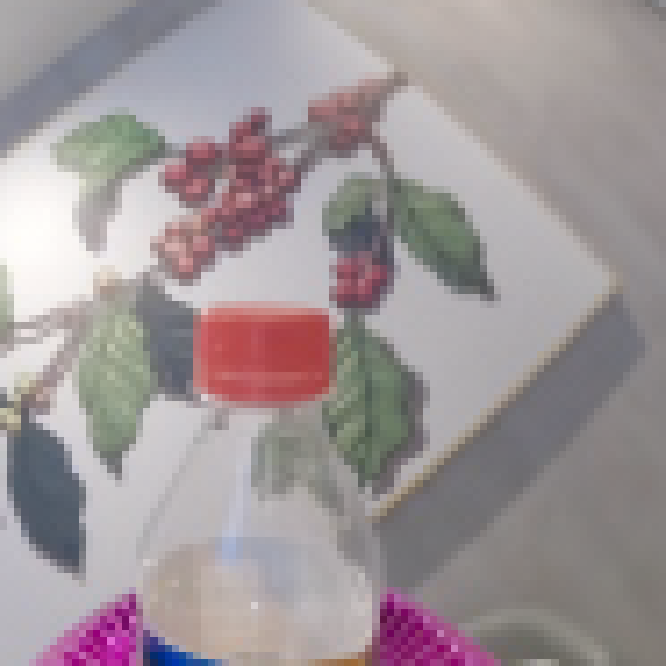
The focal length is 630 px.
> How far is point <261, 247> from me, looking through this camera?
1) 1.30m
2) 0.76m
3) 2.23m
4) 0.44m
1
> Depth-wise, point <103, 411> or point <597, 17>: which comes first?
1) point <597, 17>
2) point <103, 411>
2
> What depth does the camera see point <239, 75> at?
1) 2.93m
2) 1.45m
2
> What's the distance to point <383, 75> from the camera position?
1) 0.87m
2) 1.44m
2
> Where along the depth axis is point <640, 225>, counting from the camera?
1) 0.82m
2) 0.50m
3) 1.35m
3
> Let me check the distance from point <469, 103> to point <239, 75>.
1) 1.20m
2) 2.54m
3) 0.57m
3
